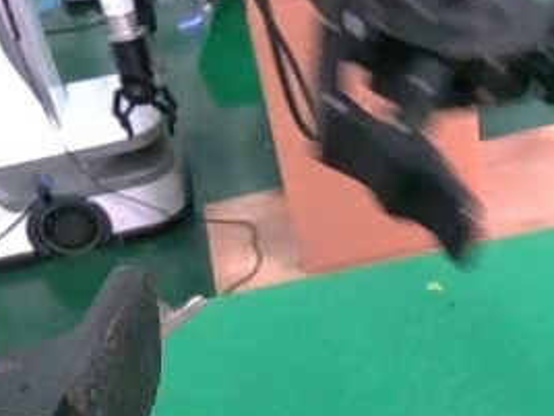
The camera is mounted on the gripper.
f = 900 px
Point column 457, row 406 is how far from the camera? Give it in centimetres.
77.4 centimetres.
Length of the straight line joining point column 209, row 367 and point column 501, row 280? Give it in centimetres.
31.2 centimetres.
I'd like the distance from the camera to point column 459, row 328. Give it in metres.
0.866 metres.
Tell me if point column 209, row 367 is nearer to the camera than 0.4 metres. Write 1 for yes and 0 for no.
0
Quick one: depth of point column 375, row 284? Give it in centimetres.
94.5 centimetres.
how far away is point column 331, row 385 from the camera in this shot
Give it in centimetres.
81.9 centimetres.
